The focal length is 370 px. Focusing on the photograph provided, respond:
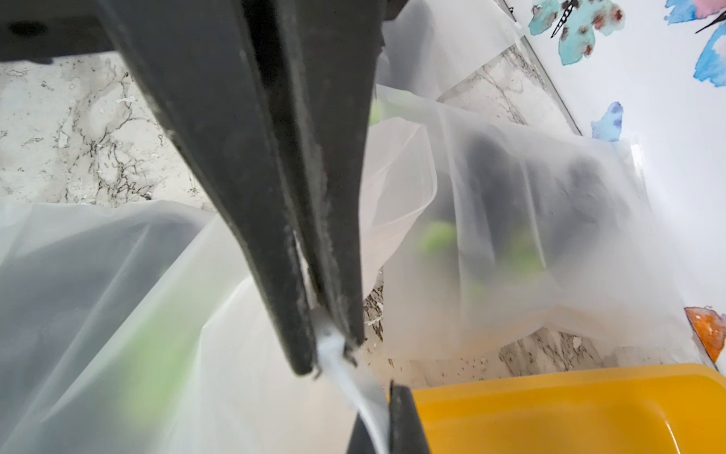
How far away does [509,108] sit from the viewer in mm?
443

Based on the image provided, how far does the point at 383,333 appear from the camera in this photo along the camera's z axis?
0.306 m

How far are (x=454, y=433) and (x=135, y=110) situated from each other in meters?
0.370

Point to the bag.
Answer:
[78,331]

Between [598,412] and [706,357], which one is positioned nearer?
[598,412]

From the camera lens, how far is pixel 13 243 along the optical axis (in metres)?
0.269

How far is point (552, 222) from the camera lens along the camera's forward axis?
13.17 inches

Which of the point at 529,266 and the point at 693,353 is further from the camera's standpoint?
the point at 693,353

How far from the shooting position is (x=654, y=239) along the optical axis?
0.366 m

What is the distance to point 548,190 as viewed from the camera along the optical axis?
347mm

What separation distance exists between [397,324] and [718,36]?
1.335 ft

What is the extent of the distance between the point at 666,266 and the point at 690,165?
0.381 feet

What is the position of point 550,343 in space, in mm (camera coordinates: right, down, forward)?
(174, 100, 338)

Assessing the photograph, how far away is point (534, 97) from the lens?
1.514 feet

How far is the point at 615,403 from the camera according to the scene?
1.055ft

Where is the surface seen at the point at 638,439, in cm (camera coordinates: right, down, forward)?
(23.9, 17.1, 31.7)

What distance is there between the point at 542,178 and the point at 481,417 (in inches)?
8.30

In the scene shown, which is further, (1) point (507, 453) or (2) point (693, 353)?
(2) point (693, 353)
